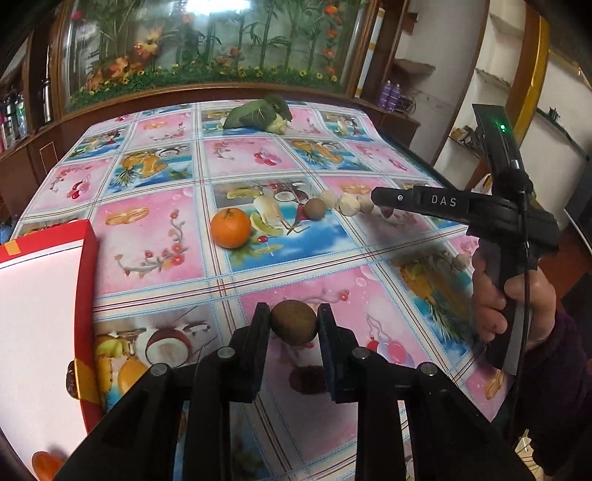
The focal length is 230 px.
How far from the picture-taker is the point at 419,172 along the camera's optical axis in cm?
43.6

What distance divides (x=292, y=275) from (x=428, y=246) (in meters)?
0.187

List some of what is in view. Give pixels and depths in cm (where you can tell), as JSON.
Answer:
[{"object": "red box", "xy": [86, 296]}, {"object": "orange fruit", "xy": [44, 463]}, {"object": "round brown fruit", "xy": [292, 323], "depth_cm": 11.7}]

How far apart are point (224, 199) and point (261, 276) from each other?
0.107 metres

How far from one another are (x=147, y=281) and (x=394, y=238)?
0.256m

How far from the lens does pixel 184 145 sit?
1.046 ft

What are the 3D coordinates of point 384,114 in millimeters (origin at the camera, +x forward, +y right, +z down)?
(1232, 605, -901)

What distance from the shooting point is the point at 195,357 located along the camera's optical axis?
0.413 feet

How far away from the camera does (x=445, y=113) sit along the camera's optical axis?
113.9 cm

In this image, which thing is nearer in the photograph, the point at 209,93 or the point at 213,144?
the point at 213,144

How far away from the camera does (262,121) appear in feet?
1.264

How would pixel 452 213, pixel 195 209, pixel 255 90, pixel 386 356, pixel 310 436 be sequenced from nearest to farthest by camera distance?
pixel 310 436 → pixel 452 213 → pixel 386 356 → pixel 195 209 → pixel 255 90

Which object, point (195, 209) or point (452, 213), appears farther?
point (195, 209)

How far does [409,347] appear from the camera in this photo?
15.7 centimetres

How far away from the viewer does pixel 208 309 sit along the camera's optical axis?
15.2 cm

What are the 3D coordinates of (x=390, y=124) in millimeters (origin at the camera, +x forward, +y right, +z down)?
(1302, 672, -874)

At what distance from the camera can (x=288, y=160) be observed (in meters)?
0.326

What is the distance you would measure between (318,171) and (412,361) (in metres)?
0.270
